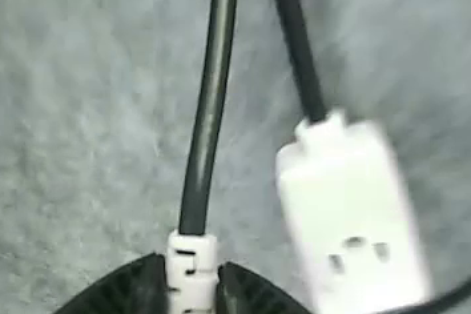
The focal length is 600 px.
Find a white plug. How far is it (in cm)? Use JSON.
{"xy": [342, 185], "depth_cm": 14.0}
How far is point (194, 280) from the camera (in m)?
0.128
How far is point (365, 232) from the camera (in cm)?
14.4
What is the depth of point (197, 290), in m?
0.128
